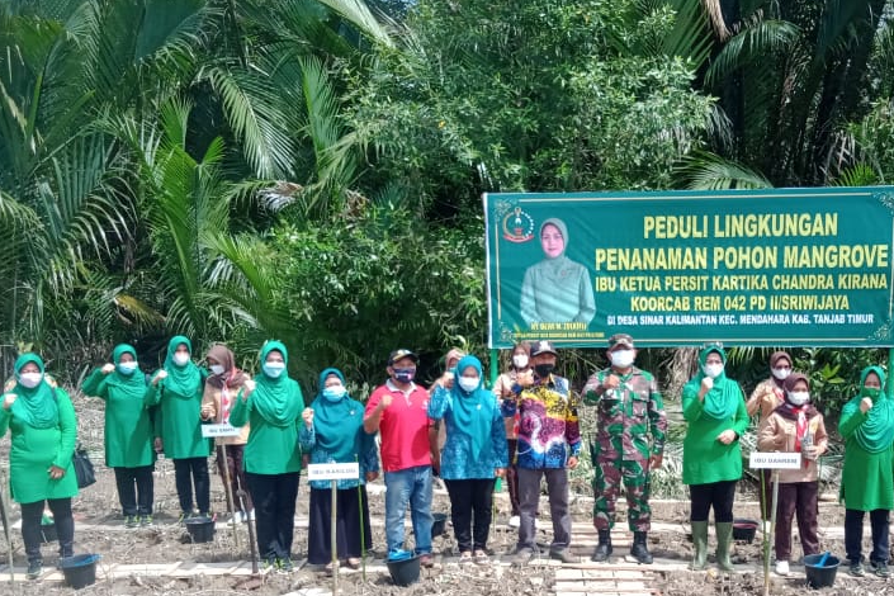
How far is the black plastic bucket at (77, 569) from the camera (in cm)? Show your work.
Edge pixels: (59, 568), (97, 568)
Real size ≈ 25.8 cm
Apparent size = 97 − 59 = 38 px
Focal length ≈ 990 px
Depth = focal length × real size ÷ apparent size = 990 × 25.8 ÷ 38 = 672.2 cm
